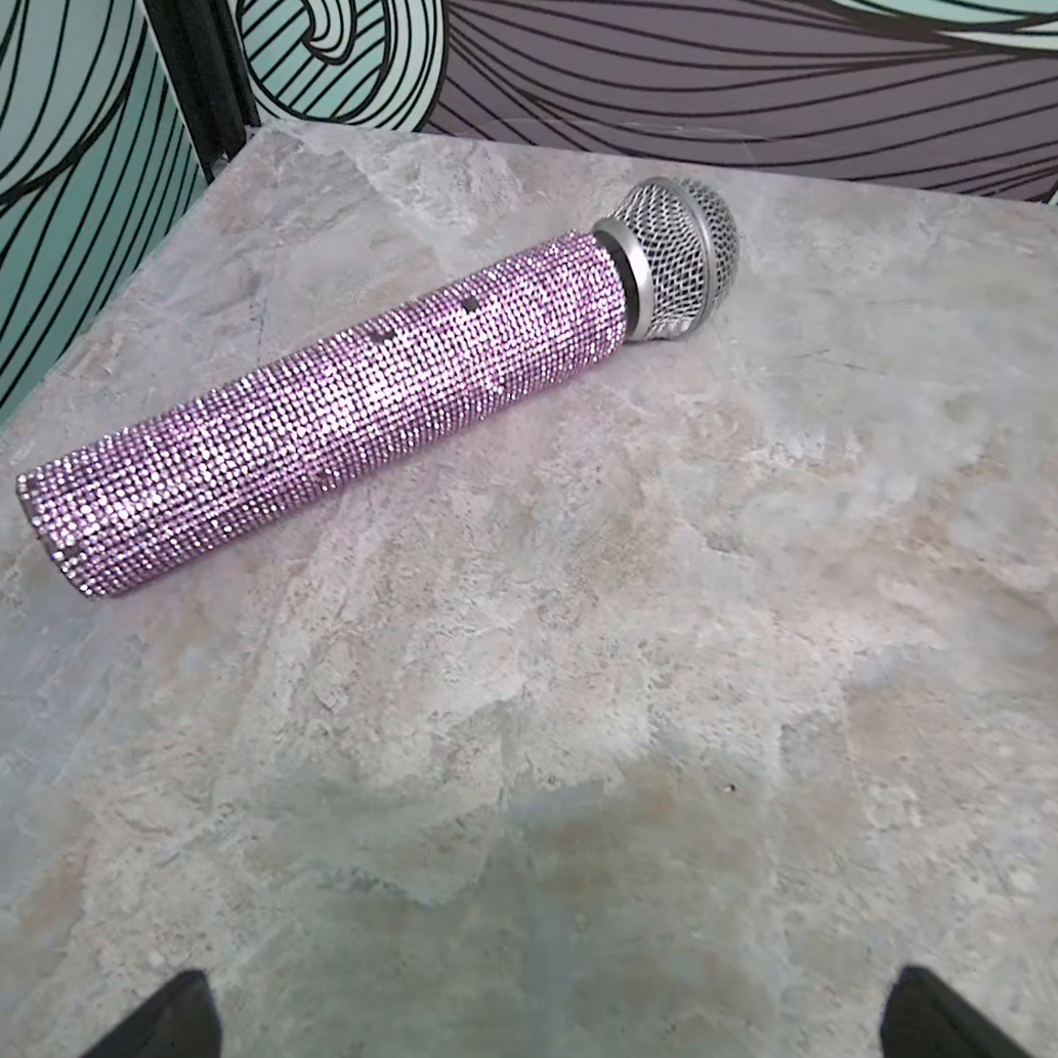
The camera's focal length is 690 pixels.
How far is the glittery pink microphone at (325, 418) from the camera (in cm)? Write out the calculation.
Actual size ≈ 23.0 cm
Endpoints: (45, 550), (736, 225)
Apparent size = √((736 - 45)² + (550 - 225)²) = 764 px
Distance from the camera = focal length · actual size / apparent size = 690 · 23.0 / 764 = 20.8 cm
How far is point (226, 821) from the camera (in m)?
0.168
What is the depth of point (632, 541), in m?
0.217
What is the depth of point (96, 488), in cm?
18.0
